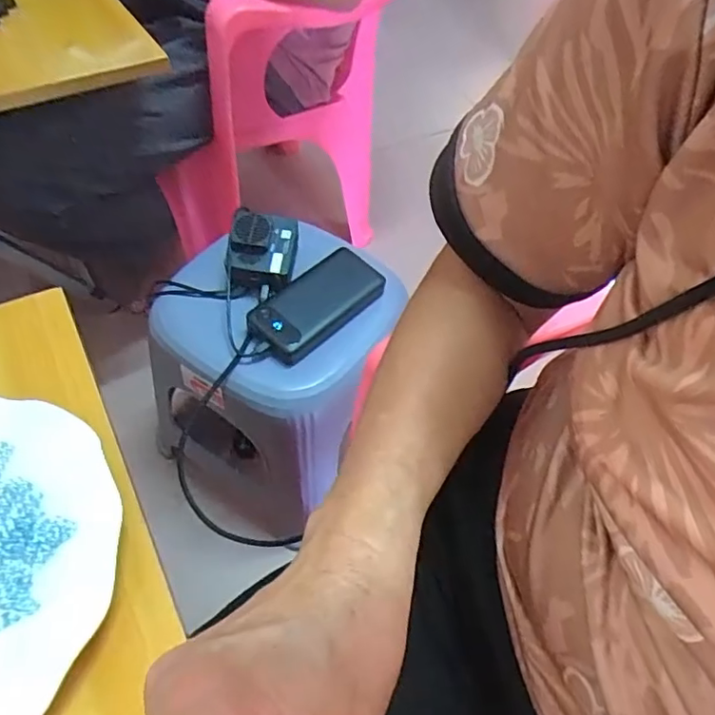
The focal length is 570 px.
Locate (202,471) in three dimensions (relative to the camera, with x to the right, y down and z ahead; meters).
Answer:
(-0.217, 0.159, 0.795)

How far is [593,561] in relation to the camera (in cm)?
25.4

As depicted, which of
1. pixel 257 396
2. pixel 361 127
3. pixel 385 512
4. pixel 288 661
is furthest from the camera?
pixel 361 127

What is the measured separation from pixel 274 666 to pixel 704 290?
0.178 meters

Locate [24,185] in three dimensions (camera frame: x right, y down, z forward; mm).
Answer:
(-360, -186, 616)

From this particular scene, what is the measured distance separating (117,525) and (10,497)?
62mm

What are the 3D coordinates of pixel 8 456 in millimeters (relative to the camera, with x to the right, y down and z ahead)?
(-186, 53, 303)

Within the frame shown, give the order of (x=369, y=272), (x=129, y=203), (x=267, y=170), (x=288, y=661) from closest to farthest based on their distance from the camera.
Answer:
(x=288, y=661) → (x=369, y=272) → (x=129, y=203) → (x=267, y=170)

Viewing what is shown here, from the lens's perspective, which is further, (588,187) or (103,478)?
(103,478)

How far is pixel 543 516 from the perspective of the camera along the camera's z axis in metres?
0.288

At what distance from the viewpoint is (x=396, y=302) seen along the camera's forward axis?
65.4 cm

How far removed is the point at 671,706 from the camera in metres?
0.223

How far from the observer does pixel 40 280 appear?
35.46 inches

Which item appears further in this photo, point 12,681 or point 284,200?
point 284,200

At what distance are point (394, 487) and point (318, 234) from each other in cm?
54.6

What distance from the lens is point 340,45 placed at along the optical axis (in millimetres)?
823

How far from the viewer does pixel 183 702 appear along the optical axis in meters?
0.159

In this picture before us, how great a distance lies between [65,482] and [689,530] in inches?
11.11

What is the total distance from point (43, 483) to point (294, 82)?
69.3 cm

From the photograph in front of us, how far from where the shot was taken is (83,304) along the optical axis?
0.966 metres

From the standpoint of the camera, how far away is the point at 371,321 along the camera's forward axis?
2.096 ft

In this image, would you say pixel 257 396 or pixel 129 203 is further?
pixel 129 203

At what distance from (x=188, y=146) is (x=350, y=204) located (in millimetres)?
443
